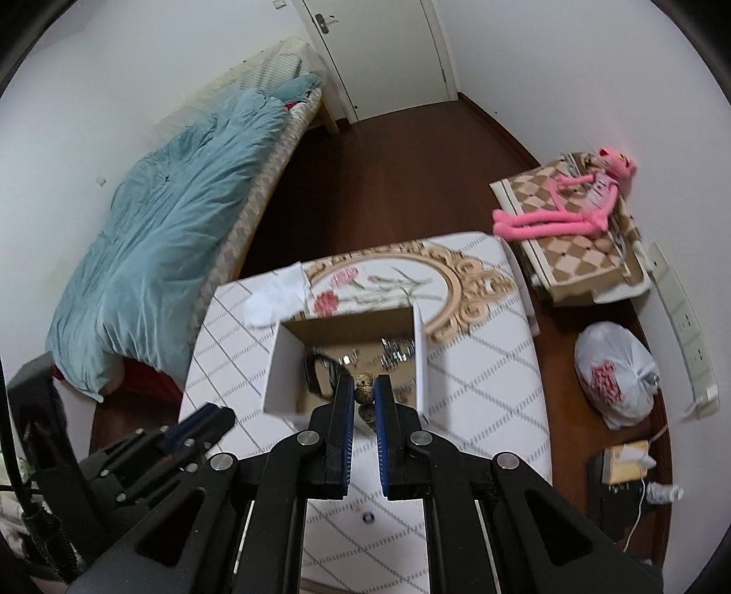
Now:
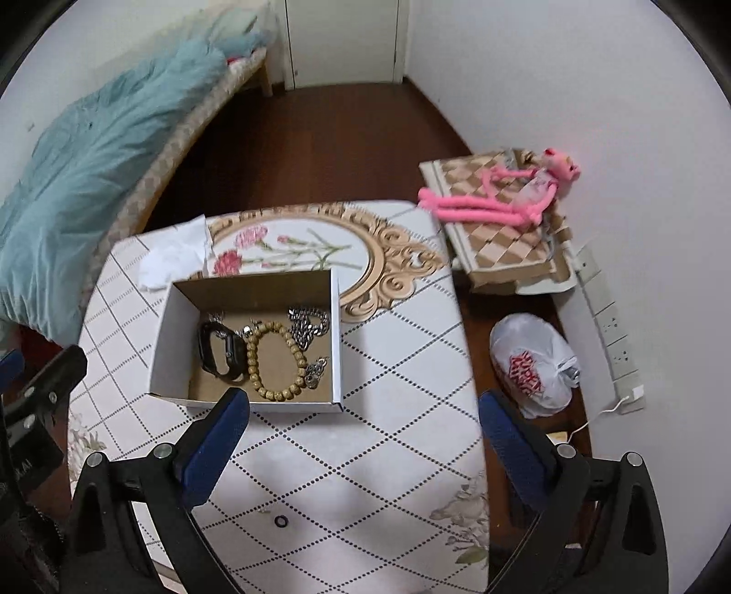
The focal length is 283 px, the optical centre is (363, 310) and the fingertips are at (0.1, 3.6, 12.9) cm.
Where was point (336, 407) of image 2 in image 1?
[422, 420]
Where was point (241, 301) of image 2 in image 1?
[340, 335]
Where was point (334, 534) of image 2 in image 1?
[412, 529]
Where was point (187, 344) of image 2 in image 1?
[294, 372]
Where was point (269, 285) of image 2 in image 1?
[363, 320]
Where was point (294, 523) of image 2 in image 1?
[379, 519]
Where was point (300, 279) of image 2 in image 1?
[388, 315]
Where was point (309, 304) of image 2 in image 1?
[399, 334]
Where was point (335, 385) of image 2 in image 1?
[419, 401]
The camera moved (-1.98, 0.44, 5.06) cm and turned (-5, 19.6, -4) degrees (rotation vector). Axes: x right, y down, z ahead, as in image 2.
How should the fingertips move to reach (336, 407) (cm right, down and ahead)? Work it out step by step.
In image 1: (422, 420)
Lens distortion: too large to triangulate
Depth by eye: about 22.8 cm
Right of the camera: about -2.2 cm
Down from the camera: about 8.2 cm
From the fingertips = (right, down, depth) - fingertips = (-2.2, 8.2, 22.8) - (0.1, 3.6, 12.9) = (-2.3, 4.6, 9.9) cm
Would closing now pinch that exact spot? no
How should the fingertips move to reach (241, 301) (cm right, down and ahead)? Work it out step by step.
In image 1: (340, 335)
Lens distortion: small
Without the rotation = (340, 335) rotated by (5, -19.6, 4) degrees = (235, 306)
Disparity in x = 235 - 241 = -6 px, too small to triangulate
Depth by eye: about 28.9 cm
Right of the camera: about -13.3 cm
Down from the camera: about -1.0 cm
From the fingertips = (right, down, depth) - fingertips = (-13.3, -1.0, 28.9) - (0.1, 3.6, 12.9) = (-13.4, -4.6, 16.0) cm
Would closing now pinch that exact spot? no
